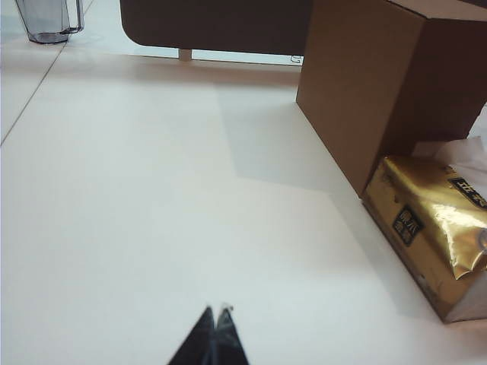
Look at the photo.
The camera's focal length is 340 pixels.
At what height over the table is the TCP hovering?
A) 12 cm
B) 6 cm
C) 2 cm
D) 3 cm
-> A) 12 cm
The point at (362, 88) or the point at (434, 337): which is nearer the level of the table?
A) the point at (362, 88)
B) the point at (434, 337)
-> B) the point at (434, 337)
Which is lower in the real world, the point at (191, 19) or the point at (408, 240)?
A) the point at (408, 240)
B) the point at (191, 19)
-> A) the point at (408, 240)
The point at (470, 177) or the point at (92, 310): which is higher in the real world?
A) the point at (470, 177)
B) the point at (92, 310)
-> A) the point at (470, 177)
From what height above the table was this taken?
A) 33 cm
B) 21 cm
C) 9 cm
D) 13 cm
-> B) 21 cm
